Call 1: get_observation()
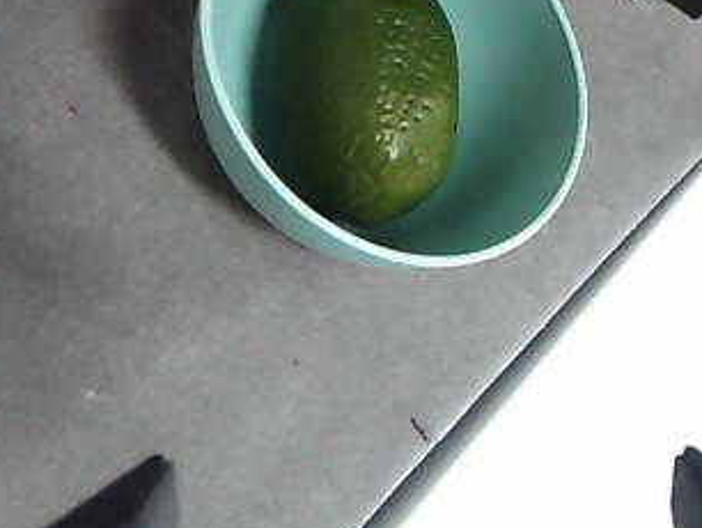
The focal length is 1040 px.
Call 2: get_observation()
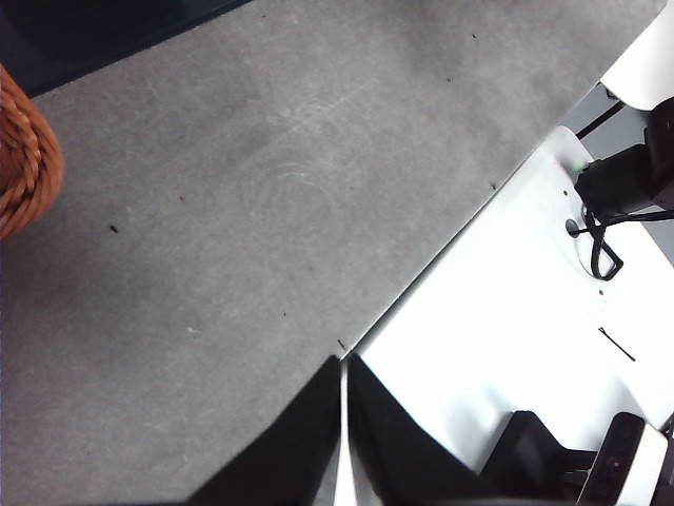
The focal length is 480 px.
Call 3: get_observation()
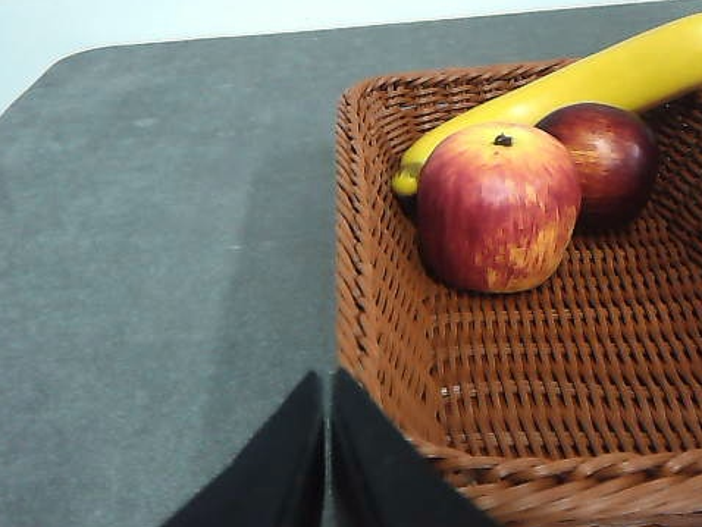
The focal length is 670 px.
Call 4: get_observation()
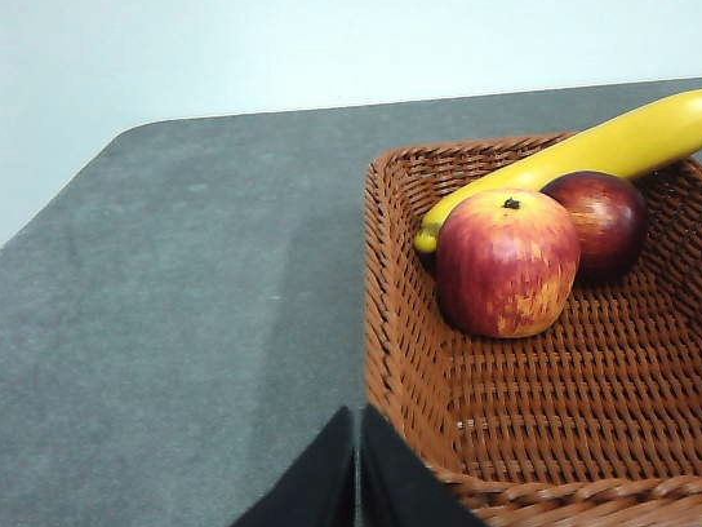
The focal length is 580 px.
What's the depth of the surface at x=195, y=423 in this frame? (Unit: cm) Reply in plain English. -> Roughly 28.5 cm from the viewpoint.
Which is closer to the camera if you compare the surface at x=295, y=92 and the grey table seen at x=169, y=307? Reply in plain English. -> Closer: the grey table seen at x=169, y=307
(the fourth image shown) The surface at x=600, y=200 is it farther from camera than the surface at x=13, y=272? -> no
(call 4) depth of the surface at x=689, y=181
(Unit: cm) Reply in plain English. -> The depth is 33.2 cm.
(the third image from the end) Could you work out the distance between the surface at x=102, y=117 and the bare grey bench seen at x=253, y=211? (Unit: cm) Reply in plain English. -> They're about 10.3 cm apart.
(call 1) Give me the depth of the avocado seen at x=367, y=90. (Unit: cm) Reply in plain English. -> I'd say 27.7 cm.
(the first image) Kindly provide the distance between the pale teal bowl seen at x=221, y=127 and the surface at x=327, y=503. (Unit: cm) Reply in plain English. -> About 11.4 cm.
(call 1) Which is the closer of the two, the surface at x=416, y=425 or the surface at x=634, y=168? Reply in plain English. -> the surface at x=416, y=425
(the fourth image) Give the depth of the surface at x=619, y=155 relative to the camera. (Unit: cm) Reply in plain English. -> The surface at x=619, y=155 sits about 33.8 cm away.
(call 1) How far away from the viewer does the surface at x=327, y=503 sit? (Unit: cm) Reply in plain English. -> That's 30.6 cm.
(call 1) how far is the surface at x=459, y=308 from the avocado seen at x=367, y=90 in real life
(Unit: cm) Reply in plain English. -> It's about 9.3 cm.
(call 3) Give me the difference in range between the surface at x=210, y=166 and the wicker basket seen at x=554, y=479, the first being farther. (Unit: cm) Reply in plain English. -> 27.2 cm farther.
